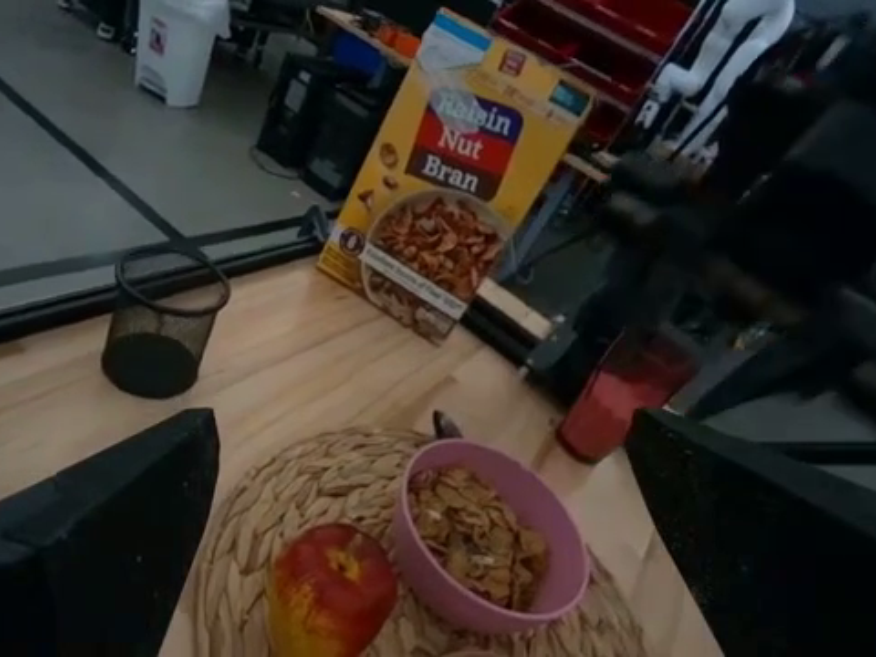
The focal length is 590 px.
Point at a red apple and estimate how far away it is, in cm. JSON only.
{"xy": [333, 588], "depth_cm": 32.4}
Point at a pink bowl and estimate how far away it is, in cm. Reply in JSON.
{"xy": [497, 544], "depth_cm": 43.6}
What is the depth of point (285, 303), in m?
0.690
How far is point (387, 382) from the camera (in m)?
0.651
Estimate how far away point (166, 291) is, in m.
0.508
